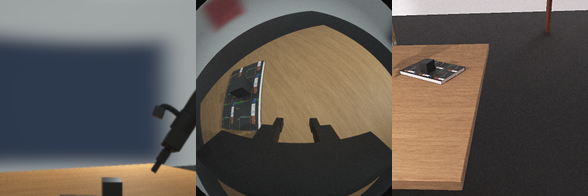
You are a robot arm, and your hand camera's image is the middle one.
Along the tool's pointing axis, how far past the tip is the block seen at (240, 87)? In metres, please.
Along the tool axis, the block seen at (240, 87) sits beyond the tool tip by 0.043 metres.

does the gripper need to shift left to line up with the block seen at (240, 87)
Yes.

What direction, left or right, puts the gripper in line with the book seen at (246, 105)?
Aligning the TCP with the book seen at (246, 105) requires a shift to the left.

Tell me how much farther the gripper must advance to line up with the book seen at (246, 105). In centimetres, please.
Counting only the direction the gripper points, the book seen at (246, 105) is ahead of the jaw tips by 6.0 centimetres.

